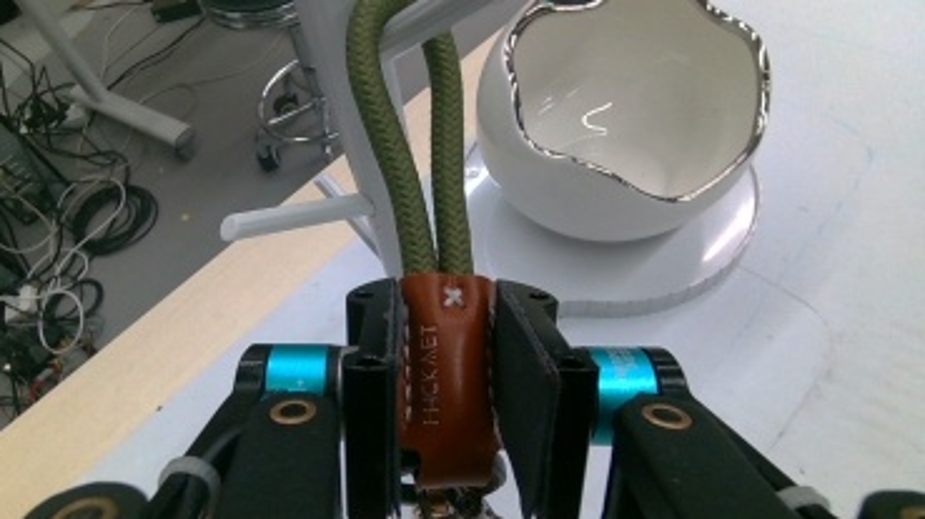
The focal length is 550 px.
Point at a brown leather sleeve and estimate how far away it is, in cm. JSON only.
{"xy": [447, 407], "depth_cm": 9.6}
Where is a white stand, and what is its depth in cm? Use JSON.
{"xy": [121, 109], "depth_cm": 149.6}
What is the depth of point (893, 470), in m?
0.227
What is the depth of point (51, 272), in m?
1.281
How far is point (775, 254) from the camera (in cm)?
28.8
